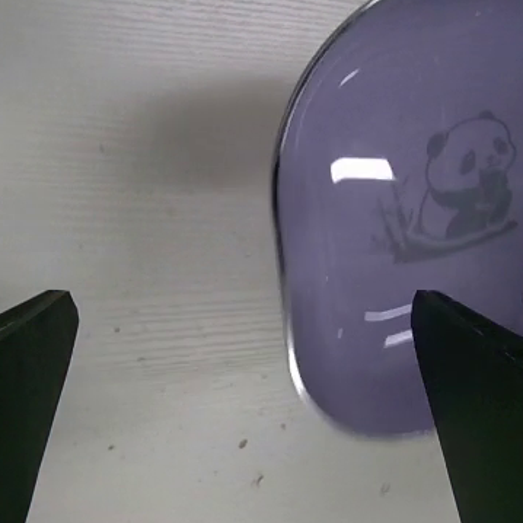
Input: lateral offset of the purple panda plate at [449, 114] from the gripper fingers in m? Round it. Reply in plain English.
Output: Seen from the wrist camera, the purple panda plate is offset from the fingertips by 0.07 metres to the right.
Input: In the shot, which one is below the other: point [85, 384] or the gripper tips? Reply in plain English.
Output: Point [85, 384] appears below the gripper tips in the shot.
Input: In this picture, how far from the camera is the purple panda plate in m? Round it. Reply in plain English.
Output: The estimated depth of the purple panda plate from the camera is 0.18 metres.
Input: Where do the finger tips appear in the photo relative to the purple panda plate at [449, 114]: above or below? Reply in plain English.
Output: The finger tips appear below the purple panda plate at [449, 114] in the photo.
